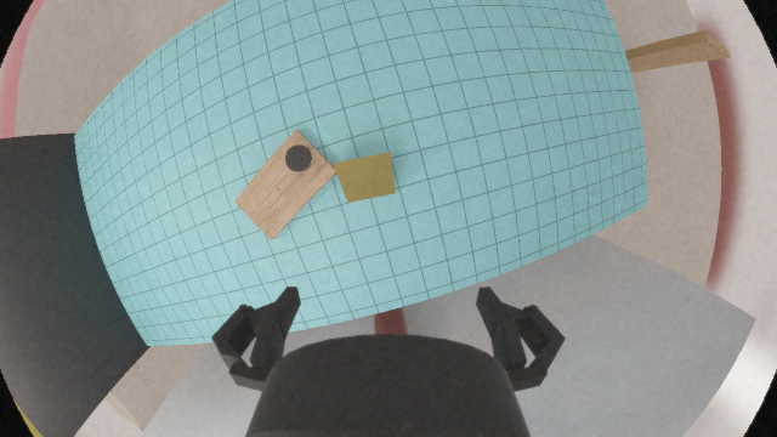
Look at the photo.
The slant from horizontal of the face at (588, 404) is 90°.
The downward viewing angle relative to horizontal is 76°.
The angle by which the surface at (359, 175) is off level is 44°.
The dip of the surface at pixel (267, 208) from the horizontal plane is 0°.
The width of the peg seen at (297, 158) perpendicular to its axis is 4.8 centimeters.
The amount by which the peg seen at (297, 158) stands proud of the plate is 0.7 centimeters.
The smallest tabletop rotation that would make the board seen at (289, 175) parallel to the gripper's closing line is 43°.
